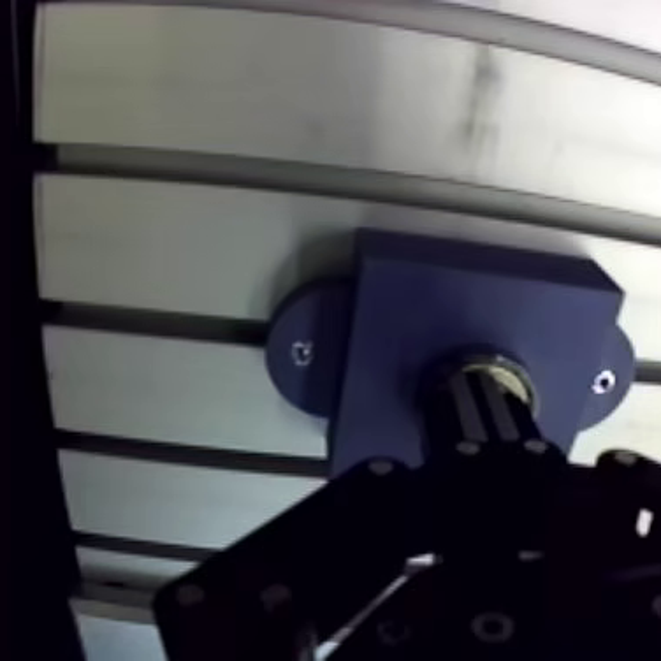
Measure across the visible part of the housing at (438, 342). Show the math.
True span ≈ 10.3 cm
Endpoints: (266, 360), (619, 325)
Apparent span = √((619 − 266)² + (360 − 325)²) = 355 px
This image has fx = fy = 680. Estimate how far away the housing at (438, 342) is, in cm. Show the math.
Depth = focal length × true span ÷ apparent span = 680 × 10.3 ÷ 355 = 19.7 cm
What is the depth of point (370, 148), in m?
0.180
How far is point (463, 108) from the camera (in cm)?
17.6
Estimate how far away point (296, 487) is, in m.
0.235
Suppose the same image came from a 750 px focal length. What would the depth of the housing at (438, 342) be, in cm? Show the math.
Depth = focal length × true span ÷ apparent span = 750 × 10.3 ÷ 355 = 21.8 cm
